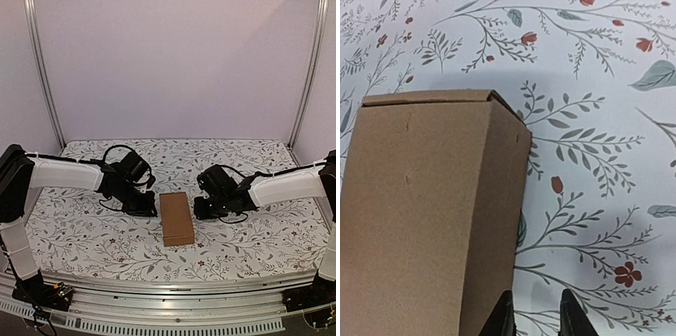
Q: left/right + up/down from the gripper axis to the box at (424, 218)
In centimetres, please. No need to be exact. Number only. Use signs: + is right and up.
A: -5, 3
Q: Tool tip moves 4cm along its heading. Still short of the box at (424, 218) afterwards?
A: no
